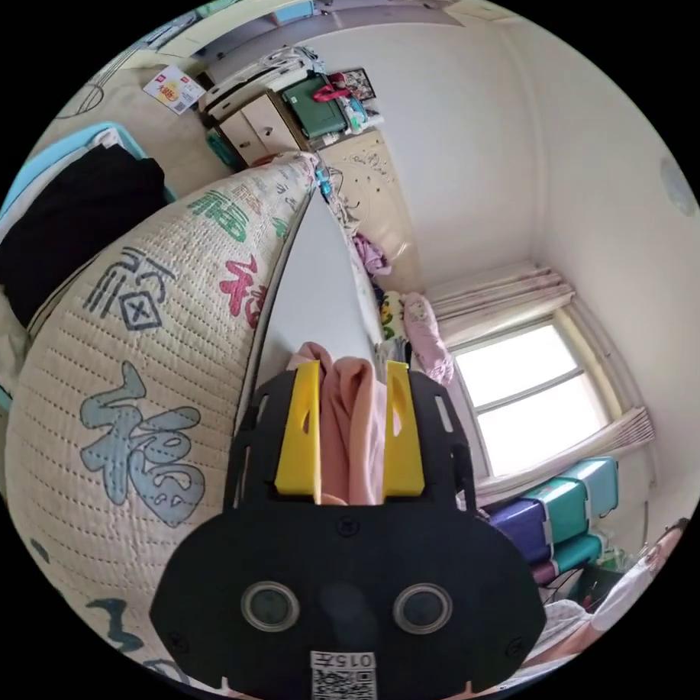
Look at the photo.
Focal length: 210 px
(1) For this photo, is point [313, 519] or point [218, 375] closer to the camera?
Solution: Point [313, 519]
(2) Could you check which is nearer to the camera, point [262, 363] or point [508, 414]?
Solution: Point [262, 363]
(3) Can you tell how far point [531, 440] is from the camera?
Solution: 159.0 cm
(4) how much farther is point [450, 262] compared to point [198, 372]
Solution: 246.5 cm
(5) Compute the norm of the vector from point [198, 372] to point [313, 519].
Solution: 16.1 cm
